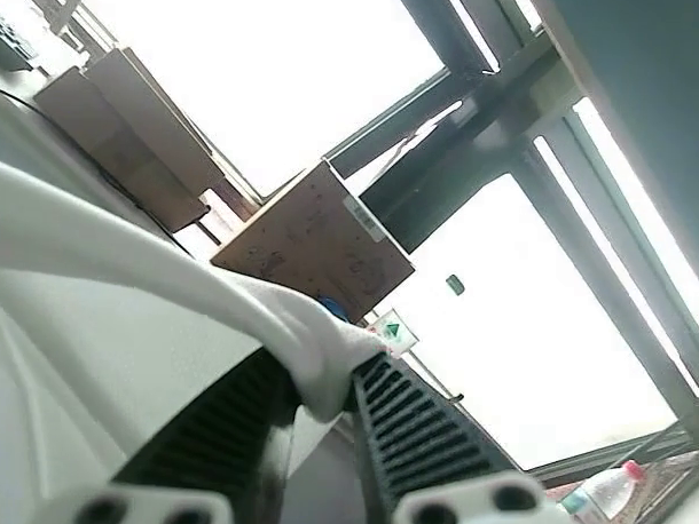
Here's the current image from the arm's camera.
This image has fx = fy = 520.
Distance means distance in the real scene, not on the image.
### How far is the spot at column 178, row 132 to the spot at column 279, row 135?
About 65.0 cm.

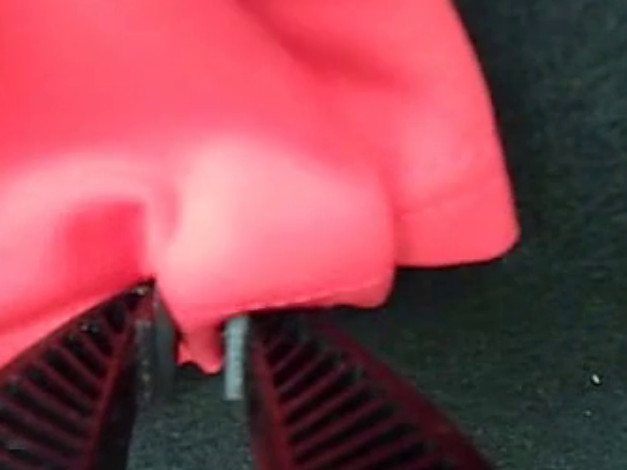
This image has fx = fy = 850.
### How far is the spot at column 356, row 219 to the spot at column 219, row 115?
About 2.3 cm.

